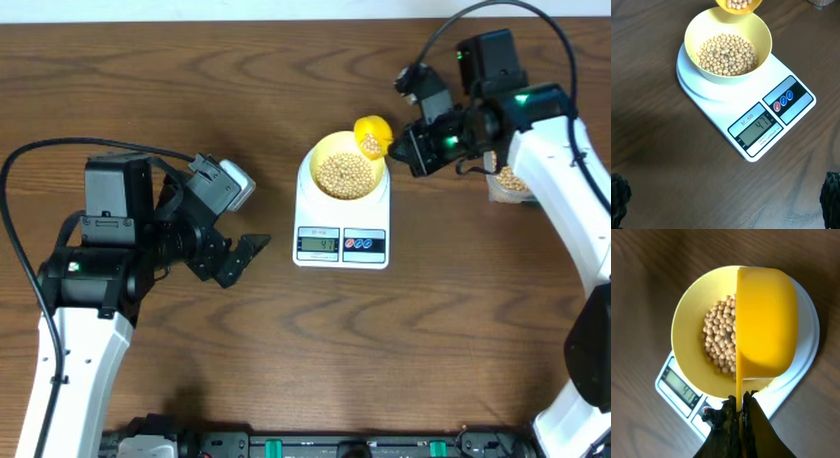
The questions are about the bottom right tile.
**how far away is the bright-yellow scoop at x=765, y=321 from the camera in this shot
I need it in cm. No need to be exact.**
Approx. 9 cm

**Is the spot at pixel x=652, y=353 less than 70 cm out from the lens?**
Yes

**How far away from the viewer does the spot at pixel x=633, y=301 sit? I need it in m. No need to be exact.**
Approx. 0.35 m

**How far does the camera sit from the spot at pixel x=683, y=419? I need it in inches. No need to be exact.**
Approx. 11 in

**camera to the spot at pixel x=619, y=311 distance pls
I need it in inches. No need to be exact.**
Approx. 14 in

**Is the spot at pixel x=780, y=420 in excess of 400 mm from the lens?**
No

